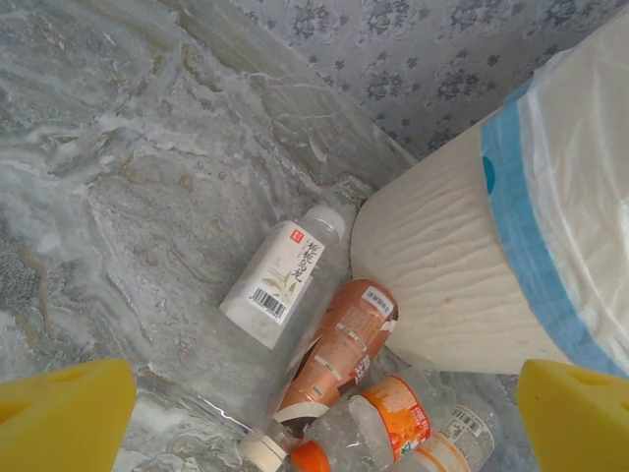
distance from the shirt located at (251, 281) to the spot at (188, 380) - not in frame
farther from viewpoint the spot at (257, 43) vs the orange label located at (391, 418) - the spot at (257, 43)
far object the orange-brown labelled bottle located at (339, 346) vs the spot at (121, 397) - the orange-brown labelled bottle located at (339, 346)
